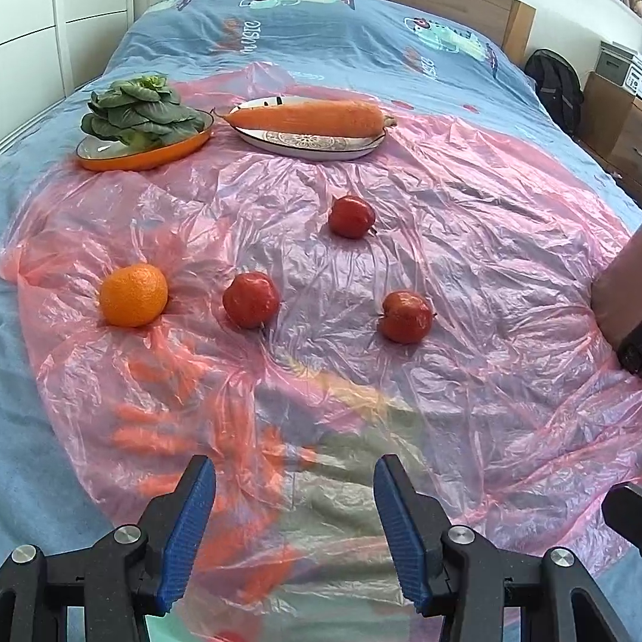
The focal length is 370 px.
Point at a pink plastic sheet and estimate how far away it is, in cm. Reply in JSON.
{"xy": [513, 417], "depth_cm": 19.7}
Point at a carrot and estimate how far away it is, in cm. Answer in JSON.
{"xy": [320, 119], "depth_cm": 34.4}
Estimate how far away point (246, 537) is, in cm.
15.5
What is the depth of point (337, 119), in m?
0.346
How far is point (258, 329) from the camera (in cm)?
21.7
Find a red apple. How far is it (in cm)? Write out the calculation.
Pixel: (251, 301)
Endpoints: (237, 276), (265, 323)
Apparent size = √((265 - 237)² + (323 - 276)²) = 55 px
Real size ≈ 3.3 cm
Distance from the camera = focal length · real size / apparent size = 370 · 3.3 / 55 = 22.2 cm
